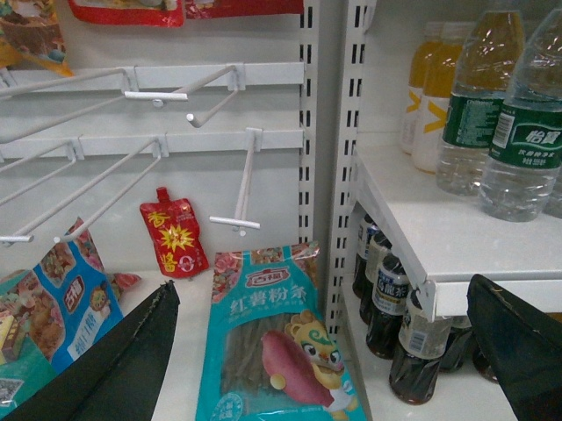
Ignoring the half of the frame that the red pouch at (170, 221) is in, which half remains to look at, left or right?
Right
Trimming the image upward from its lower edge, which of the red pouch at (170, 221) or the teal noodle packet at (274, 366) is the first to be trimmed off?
The teal noodle packet
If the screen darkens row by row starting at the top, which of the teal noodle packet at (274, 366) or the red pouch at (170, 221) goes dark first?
The red pouch
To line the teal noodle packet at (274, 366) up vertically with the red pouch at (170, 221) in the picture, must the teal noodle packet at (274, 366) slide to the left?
Yes
